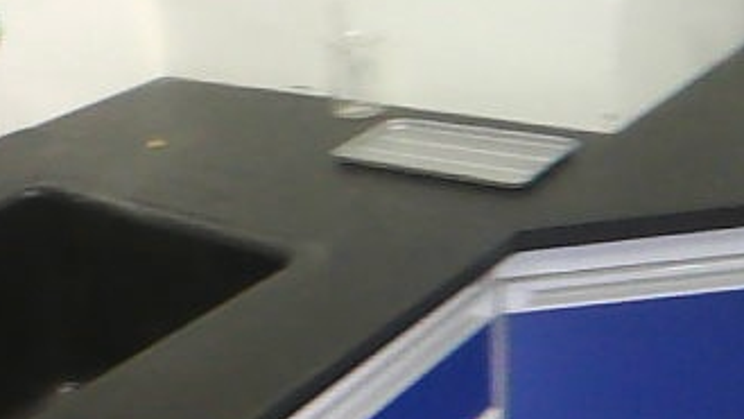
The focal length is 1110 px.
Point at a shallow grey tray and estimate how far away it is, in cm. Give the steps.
Position in the image: (476, 155)
Opposite edges: (350, 138), (552, 164)
Size in pixels = √((552 − 350)² + (164 − 138)²) = 204 px
Actual size ≈ 24.2 cm
Depth = focal length × actual size / size in pixels = 1110 × 24.2 / 204 = 131.7 cm
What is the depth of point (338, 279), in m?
1.001
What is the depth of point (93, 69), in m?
1.612
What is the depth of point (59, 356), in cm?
137.8
